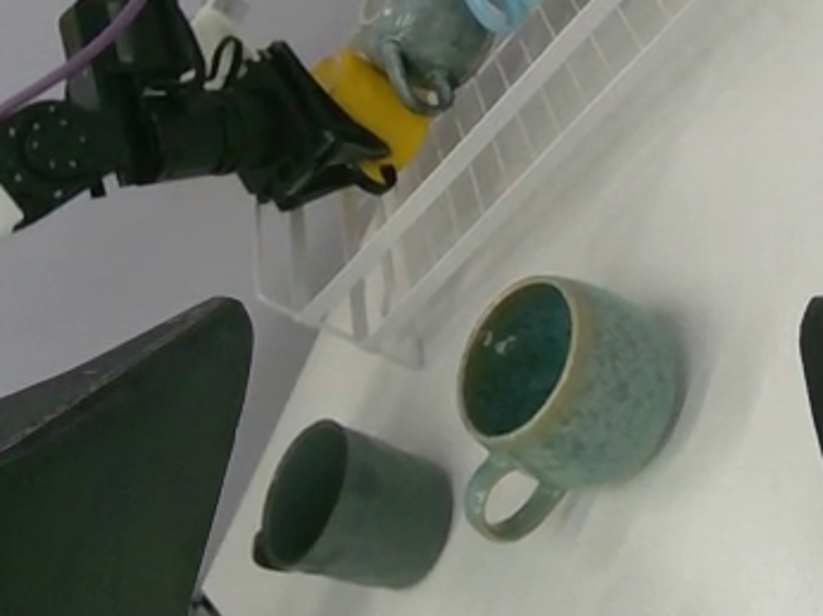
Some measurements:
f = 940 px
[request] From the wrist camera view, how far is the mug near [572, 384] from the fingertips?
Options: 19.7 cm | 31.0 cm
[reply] 31.0 cm
